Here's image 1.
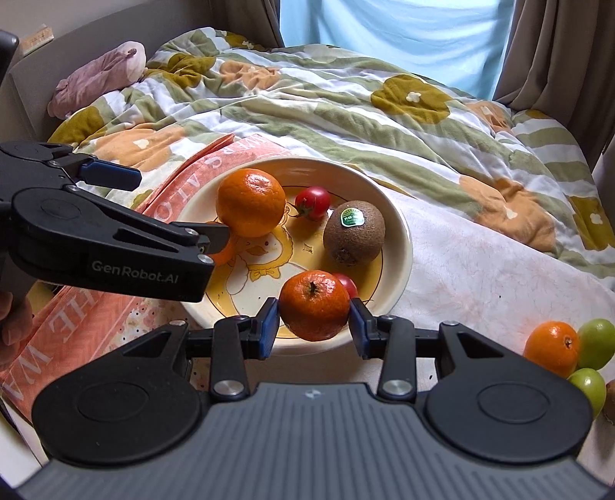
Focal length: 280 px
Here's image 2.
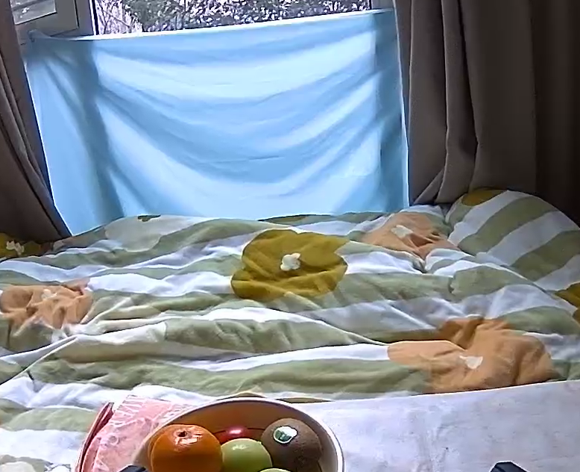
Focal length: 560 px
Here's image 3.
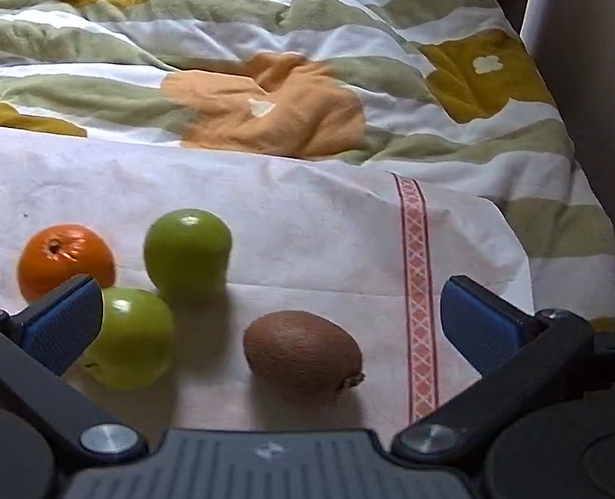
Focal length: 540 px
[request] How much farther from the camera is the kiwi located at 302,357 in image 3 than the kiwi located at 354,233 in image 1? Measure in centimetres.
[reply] 4.8 cm
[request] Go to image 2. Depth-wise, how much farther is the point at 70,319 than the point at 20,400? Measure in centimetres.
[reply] 19.5 cm
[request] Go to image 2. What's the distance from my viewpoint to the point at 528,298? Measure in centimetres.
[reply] 101.1 cm
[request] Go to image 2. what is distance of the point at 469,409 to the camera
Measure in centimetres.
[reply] 54.6 cm
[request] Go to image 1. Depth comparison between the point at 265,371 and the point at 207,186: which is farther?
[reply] The point at 207,186
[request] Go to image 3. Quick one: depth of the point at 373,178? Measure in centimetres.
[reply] 40.3 cm
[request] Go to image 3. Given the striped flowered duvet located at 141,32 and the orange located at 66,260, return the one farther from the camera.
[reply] The striped flowered duvet
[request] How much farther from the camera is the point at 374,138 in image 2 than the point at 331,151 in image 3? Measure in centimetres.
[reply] 103.1 cm
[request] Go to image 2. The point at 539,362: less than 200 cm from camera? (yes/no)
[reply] Yes
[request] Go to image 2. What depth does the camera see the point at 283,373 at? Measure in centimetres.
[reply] 92.7 cm
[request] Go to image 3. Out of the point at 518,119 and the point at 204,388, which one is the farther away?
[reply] The point at 518,119
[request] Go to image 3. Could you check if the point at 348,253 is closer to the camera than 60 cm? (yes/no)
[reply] Yes
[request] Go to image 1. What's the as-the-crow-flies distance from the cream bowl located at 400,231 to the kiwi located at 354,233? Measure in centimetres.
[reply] 4.6 cm
